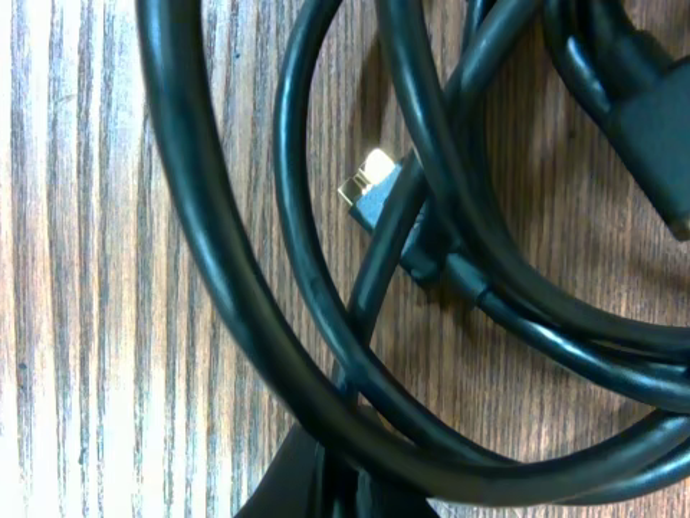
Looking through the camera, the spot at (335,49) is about 0.094m away.
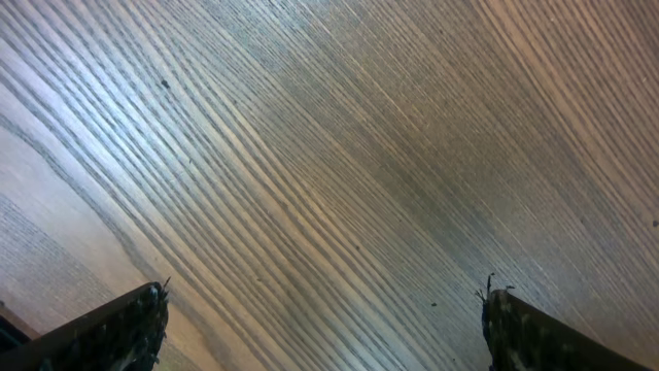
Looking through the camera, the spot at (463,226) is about 0.188m away.
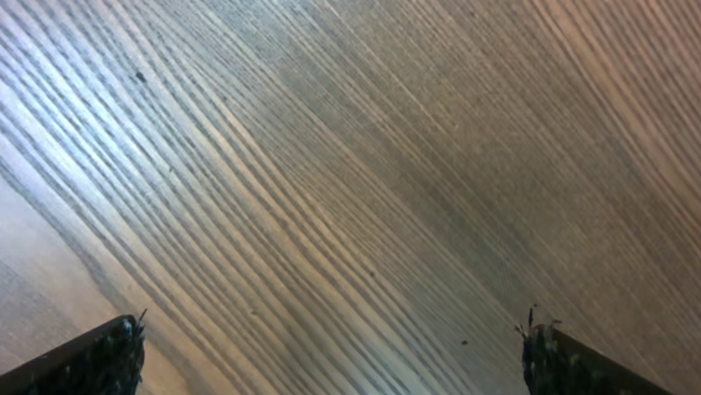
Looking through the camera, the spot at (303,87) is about 0.175m away.
